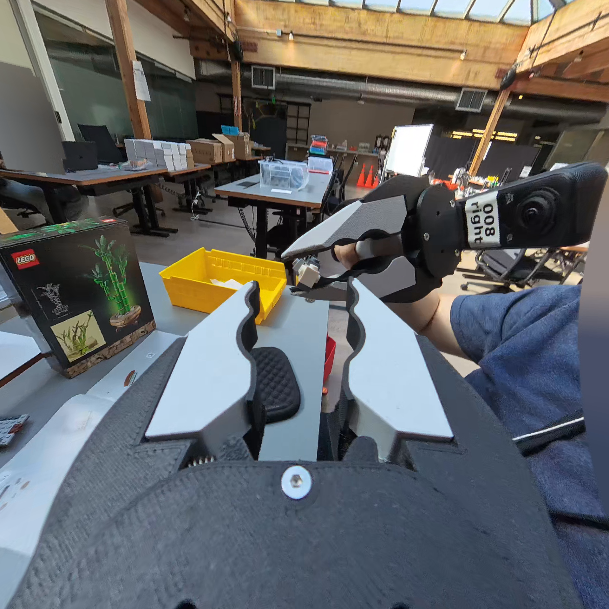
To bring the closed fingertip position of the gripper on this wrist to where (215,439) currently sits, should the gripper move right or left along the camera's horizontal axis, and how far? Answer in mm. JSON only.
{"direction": "left", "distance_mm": 22}

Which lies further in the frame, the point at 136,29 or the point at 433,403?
the point at 136,29

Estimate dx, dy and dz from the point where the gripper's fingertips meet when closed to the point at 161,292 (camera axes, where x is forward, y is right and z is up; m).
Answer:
(0.626, -0.434, 0.023)

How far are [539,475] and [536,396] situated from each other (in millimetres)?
75

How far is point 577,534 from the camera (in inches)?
7.20

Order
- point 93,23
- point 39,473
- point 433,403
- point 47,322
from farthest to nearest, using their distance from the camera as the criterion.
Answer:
1. point 93,23
2. point 47,322
3. point 39,473
4. point 433,403

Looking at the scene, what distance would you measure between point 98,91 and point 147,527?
7.059m

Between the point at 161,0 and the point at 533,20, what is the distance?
725.1 centimetres

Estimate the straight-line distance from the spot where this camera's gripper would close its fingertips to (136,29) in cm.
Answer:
771.2

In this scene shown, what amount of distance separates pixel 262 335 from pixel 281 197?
137.8 cm

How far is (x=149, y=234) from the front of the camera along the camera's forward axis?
3224mm

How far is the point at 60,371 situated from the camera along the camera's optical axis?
0.488 metres

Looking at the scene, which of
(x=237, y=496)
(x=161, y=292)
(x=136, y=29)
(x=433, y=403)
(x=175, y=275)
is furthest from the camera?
(x=136, y=29)

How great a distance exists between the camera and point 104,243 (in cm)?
47.4

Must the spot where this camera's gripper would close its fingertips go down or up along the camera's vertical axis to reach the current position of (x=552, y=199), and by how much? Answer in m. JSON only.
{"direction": "up", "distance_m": 0.047}

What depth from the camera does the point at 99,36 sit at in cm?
448.8

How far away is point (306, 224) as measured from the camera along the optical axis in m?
2.262

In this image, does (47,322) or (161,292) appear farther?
(161,292)

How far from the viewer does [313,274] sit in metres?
0.151

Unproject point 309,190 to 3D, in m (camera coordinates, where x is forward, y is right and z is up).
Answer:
(2.147, 0.041, 0.958)

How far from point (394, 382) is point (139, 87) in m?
5.420

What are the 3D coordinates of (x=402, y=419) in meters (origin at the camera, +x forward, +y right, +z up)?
(0.065, 0.025, -0.029)

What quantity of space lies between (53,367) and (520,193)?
0.733 meters

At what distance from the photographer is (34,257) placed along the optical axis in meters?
0.391

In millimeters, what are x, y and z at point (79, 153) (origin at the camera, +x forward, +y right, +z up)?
(2154, -1898, 1269)

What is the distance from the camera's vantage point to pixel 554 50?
15.389 ft

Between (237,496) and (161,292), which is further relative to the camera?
(161,292)
